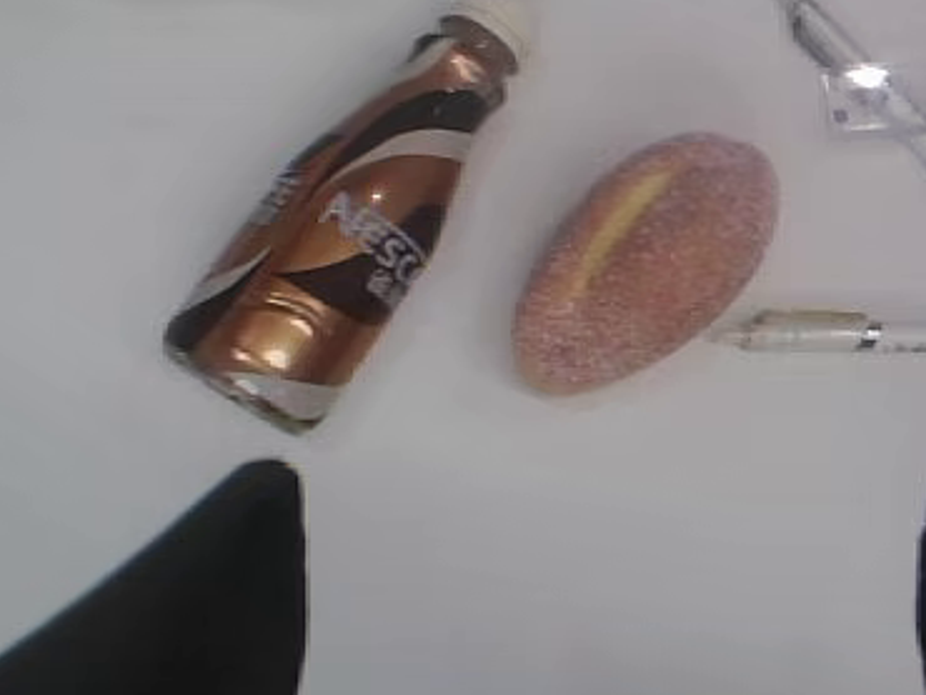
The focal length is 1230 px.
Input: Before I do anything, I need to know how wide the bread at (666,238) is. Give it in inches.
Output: roughly 2 inches
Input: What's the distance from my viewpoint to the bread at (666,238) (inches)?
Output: The depth is 16 inches.
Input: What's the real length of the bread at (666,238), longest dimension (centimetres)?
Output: around 11 centimetres
